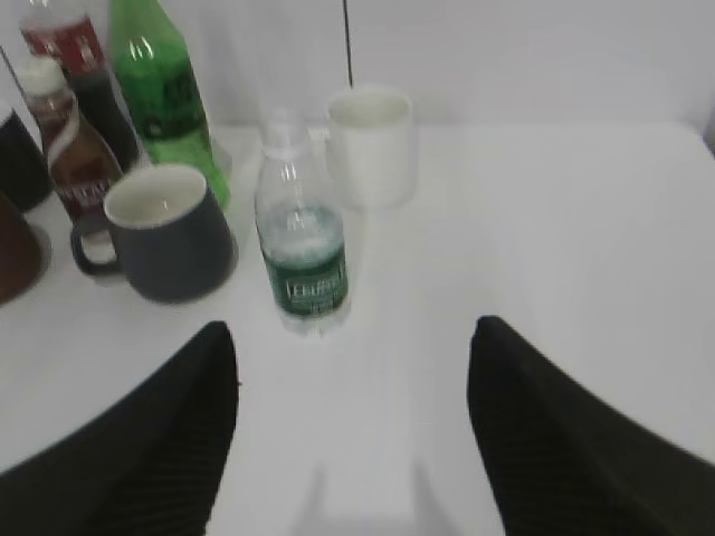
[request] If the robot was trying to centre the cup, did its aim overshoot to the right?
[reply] yes
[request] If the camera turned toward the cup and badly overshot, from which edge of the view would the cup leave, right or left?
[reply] right
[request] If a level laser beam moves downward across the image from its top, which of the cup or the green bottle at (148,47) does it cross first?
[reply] the green bottle
